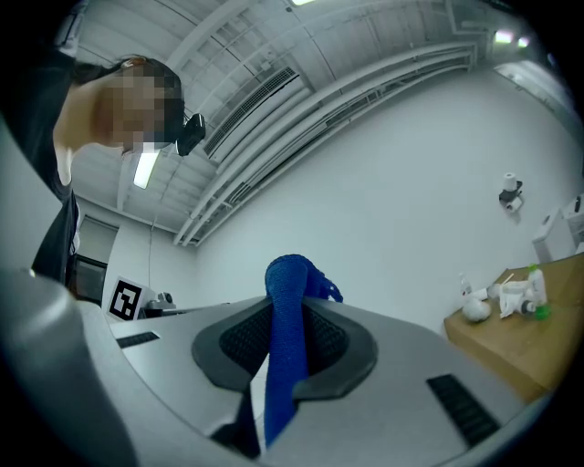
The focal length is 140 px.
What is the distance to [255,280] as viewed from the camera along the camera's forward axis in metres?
1.434

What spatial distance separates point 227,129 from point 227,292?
77.78 inches

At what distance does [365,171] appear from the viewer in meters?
1.071

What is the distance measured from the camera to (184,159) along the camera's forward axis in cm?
149.9

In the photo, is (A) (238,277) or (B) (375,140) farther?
(A) (238,277)

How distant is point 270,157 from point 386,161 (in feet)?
4.161

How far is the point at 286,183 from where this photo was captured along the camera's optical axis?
162.0cm

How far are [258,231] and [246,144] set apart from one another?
1.020 meters

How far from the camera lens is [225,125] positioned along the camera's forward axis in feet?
3.885

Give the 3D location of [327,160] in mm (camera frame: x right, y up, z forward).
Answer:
(413, 742, 1359)

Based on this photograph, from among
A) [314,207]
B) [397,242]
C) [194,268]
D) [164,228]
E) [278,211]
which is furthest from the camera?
[194,268]

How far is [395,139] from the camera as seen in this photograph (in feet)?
3.139

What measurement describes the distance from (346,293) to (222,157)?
1.903 m

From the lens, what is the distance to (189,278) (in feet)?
7.515

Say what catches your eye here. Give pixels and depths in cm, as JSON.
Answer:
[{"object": "blue cloth", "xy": [288, 301], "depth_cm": 9.1}]

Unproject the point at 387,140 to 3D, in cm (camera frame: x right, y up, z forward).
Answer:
(94.2, 86.0, 100.7)

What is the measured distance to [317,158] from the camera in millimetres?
1455

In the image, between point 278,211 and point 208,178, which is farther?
point 208,178
